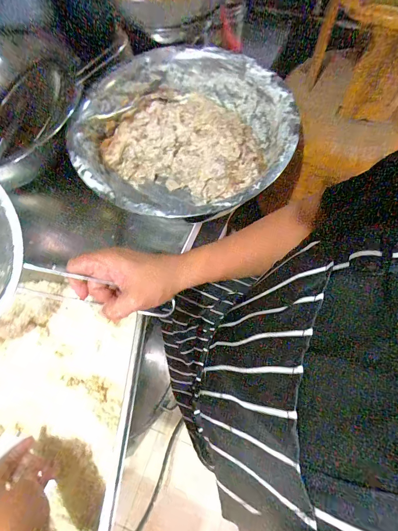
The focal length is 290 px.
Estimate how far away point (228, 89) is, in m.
0.45
